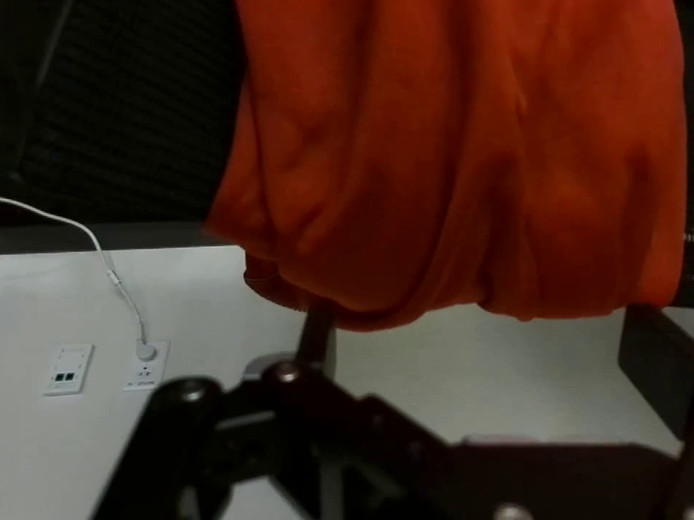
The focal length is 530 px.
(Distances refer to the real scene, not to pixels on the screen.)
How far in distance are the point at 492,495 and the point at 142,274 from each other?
1.275 meters

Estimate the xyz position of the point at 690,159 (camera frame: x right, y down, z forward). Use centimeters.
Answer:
(22.5, -6.6, 33.6)

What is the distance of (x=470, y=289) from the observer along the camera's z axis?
26.0 centimetres

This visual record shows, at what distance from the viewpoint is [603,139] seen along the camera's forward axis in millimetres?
277

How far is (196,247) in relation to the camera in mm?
1303

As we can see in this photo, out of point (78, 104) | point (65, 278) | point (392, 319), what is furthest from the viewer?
point (65, 278)

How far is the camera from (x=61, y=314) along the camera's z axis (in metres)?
1.179

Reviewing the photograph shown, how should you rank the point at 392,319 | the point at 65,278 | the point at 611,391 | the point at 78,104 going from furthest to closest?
the point at 65,278, the point at 611,391, the point at 392,319, the point at 78,104

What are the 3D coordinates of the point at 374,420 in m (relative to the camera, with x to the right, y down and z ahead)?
(0.005, 0.028, 0.092)

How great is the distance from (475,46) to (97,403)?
1.051 metres

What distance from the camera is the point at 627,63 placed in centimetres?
28.9

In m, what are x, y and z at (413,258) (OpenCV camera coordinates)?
(0.031, -0.001, 0.241)

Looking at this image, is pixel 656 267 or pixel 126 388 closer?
pixel 656 267

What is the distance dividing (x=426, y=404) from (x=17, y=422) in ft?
2.545

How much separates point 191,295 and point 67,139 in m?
1.045

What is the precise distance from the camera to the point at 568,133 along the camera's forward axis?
275 millimetres

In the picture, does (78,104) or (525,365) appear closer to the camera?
(78,104)

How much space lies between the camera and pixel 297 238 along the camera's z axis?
22.6 cm

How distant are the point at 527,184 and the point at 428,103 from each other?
0.075 meters

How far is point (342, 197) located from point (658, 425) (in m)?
1.079

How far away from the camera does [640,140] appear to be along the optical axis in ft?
0.927

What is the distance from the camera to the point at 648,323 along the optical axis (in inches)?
5.55
